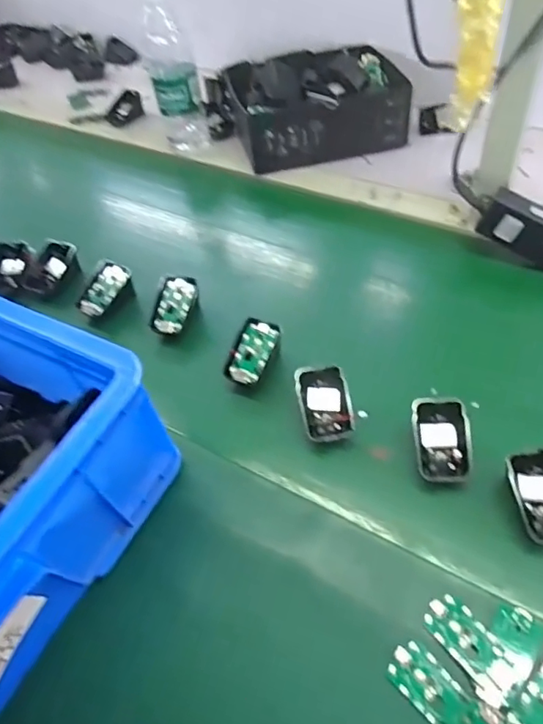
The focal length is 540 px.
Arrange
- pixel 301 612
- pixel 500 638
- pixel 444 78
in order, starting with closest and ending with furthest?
pixel 500 638 → pixel 301 612 → pixel 444 78

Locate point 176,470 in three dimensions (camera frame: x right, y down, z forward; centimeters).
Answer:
(-8.3, 9.4, 47.9)

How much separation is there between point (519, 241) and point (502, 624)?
400 mm

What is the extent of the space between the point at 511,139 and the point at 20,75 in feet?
3.45

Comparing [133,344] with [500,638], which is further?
[133,344]

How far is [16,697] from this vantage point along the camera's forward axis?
0.41 metres

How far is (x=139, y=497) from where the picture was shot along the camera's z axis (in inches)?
18.05

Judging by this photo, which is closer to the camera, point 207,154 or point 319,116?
point 319,116

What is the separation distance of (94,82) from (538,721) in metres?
1.20

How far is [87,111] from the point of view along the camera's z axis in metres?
1.00

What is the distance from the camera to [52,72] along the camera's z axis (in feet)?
3.82

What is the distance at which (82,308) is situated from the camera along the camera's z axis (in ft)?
2.05

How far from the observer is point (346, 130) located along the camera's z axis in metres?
0.75

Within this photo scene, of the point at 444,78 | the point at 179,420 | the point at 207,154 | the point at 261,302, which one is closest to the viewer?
the point at 179,420

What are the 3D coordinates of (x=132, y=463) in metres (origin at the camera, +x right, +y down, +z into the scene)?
(-0.109, 0.079, 0.433)

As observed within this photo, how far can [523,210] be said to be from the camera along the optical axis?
0.57 meters

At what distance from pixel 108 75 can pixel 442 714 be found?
1.18 meters

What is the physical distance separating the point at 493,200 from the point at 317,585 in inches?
17.29

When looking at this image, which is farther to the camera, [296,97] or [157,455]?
[296,97]

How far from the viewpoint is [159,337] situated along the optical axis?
0.62m

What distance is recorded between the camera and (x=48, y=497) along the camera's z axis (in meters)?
0.35

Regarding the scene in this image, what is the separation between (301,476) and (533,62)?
1.494 feet

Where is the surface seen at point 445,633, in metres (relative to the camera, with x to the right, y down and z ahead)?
(0.123, 0.191, 0.384)
